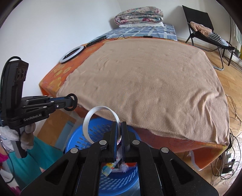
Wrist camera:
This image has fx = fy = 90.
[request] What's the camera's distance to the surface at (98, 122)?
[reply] 28.9 cm.
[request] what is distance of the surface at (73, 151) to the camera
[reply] 6.5 cm.
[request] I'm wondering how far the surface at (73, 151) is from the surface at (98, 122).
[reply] 22.7 cm.
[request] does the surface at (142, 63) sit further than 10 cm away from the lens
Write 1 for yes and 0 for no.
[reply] 1
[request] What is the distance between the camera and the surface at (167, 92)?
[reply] 21.8 cm.
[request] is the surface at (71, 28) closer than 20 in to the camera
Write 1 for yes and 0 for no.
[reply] 0
